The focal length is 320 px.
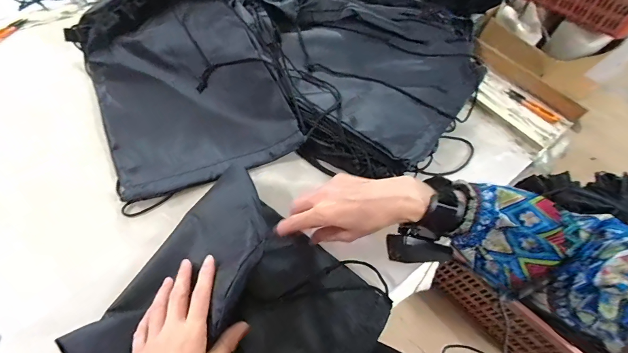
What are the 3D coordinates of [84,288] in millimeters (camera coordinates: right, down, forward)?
(-275, 133, 371)

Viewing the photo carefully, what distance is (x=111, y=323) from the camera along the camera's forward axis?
0.321 metres

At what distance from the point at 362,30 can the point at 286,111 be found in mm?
264

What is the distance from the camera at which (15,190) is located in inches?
16.16

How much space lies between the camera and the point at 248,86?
52.2 centimetres

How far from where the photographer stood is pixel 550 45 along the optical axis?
4.713 ft

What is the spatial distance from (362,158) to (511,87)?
383 millimetres

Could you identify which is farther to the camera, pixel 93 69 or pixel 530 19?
pixel 530 19

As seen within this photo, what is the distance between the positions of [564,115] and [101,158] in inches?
31.33

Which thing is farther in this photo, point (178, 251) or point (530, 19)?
point (530, 19)

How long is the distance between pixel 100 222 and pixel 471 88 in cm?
61.1

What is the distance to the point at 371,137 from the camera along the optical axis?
50.3 centimetres

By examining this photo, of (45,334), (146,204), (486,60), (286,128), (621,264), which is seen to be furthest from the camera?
(486,60)

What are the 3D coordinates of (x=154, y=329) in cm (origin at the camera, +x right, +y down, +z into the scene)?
(-16.0, 15.3, 31.7)

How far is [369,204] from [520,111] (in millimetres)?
458

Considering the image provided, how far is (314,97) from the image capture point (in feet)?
1.776

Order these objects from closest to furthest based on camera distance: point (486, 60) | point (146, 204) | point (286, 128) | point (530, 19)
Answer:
point (146, 204), point (286, 128), point (486, 60), point (530, 19)

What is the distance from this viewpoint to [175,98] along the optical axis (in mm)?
520

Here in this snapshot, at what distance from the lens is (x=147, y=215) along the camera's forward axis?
16.61 inches

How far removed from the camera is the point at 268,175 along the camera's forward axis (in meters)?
0.483

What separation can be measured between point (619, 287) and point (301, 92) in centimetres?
44.0

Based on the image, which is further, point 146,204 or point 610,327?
point 146,204

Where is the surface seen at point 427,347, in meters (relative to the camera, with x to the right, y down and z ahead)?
(0.344, 0.525, 1.042)
